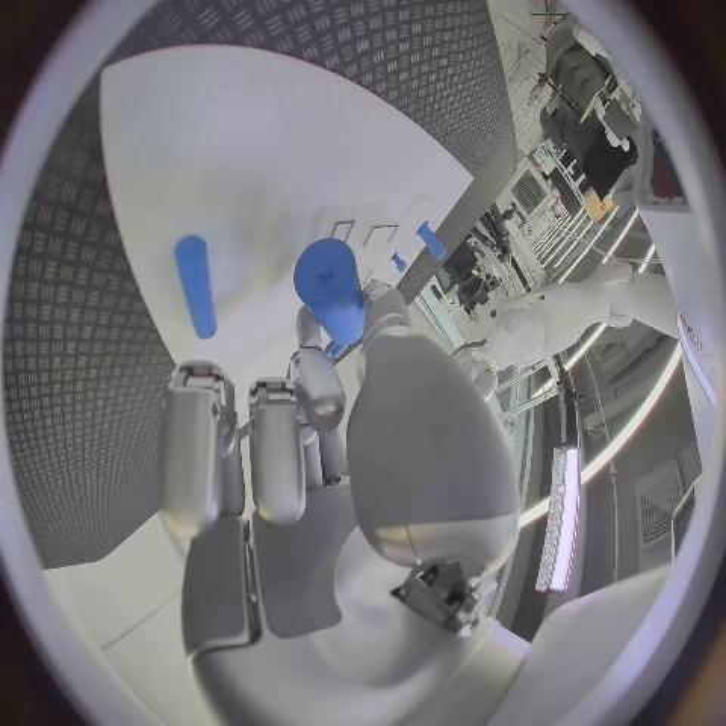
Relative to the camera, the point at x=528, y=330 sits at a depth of twenty-seven centimetres.
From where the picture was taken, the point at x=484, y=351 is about thirty-two centimetres away.
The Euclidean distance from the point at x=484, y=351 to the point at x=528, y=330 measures nine centimetres.
